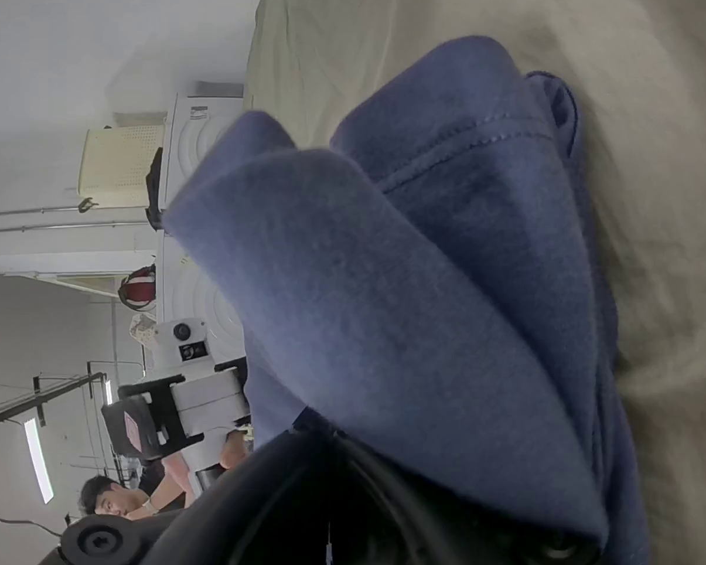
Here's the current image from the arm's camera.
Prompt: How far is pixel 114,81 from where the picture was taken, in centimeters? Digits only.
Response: 108.6

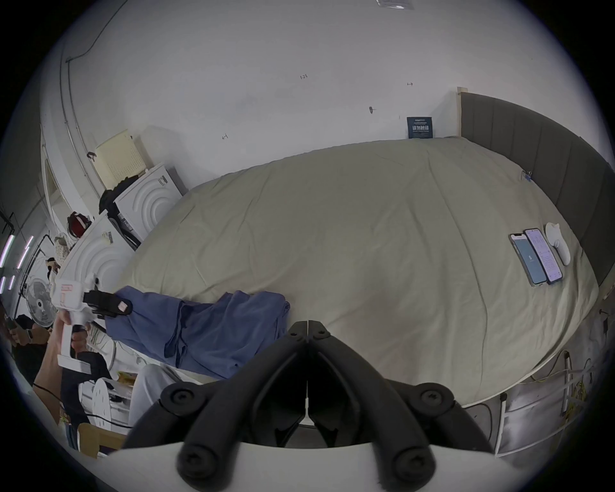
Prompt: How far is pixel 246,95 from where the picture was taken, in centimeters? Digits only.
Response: 83.0

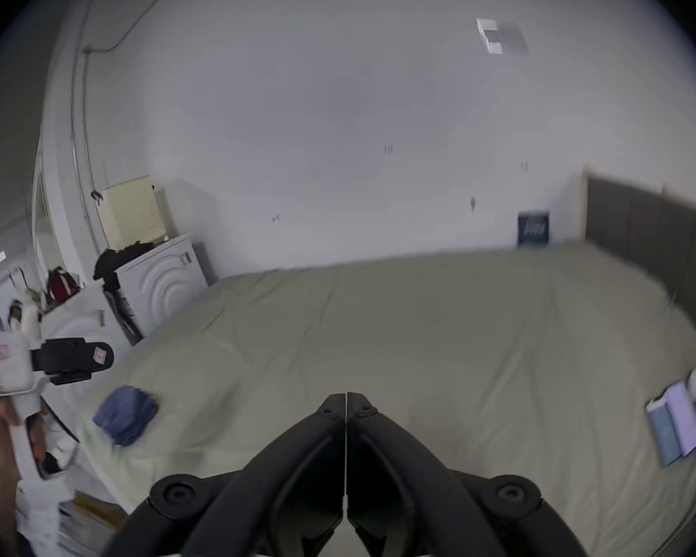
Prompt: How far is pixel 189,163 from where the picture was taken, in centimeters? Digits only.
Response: 115.7

